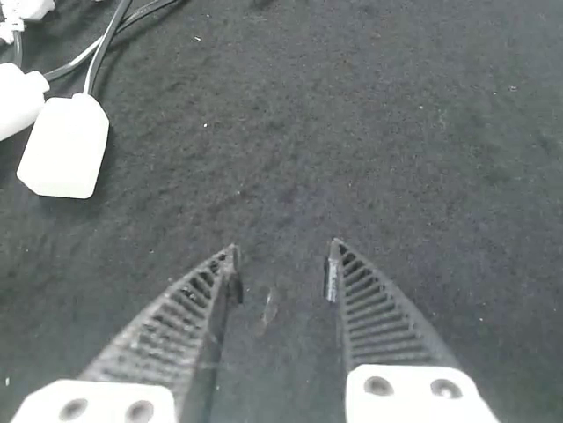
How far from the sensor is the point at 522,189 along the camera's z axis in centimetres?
21.5

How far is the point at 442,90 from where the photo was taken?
0.789 feet

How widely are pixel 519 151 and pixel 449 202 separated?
2.18 inches

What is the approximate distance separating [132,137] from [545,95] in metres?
0.245

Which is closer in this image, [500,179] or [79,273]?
[79,273]

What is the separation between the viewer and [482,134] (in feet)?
0.751

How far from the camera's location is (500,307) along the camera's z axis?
0.189 metres

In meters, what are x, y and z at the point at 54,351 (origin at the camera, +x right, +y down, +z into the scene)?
(-0.097, 0.064, 0.176)

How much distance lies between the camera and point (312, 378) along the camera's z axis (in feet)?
0.568

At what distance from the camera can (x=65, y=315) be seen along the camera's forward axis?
0.182 meters

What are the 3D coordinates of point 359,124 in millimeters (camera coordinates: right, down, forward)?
(47, -46, 228)

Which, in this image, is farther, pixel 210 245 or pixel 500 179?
pixel 500 179

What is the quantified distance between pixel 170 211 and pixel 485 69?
208 millimetres

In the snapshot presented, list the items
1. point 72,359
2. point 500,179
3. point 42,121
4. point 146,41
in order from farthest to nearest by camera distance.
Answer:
1. point 146,41
2. point 500,179
3. point 42,121
4. point 72,359

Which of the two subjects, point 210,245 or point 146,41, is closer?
point 210,245

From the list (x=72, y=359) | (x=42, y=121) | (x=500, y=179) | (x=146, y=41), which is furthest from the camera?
(x=146, y=41)

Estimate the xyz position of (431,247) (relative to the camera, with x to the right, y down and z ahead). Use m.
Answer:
(0.077, 0.021, 0.200)

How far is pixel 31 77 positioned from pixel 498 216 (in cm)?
25.7

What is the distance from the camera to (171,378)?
83 mm

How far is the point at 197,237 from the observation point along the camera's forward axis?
19.8cm

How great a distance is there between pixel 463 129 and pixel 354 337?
17.7 cm

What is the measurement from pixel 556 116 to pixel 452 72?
2.56 inches

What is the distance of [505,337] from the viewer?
0.183m
